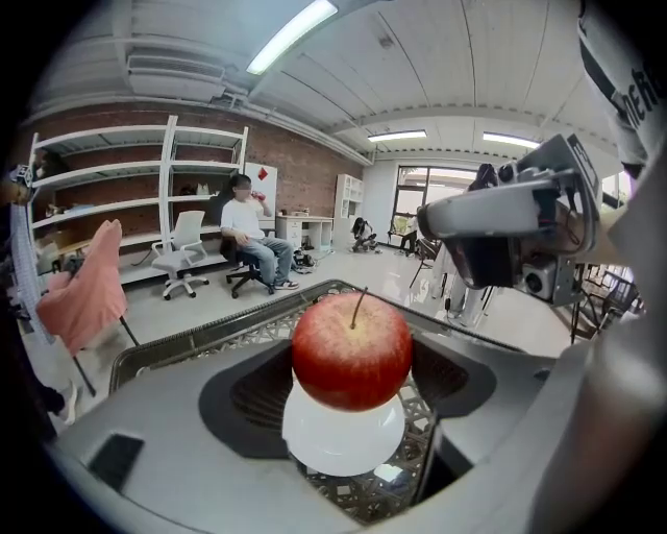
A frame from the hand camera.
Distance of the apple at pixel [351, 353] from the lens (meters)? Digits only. 0.08
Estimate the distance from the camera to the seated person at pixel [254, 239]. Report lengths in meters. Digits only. 1.38
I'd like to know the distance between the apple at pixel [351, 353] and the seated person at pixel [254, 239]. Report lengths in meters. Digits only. 1.58
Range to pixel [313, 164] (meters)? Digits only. 2.91
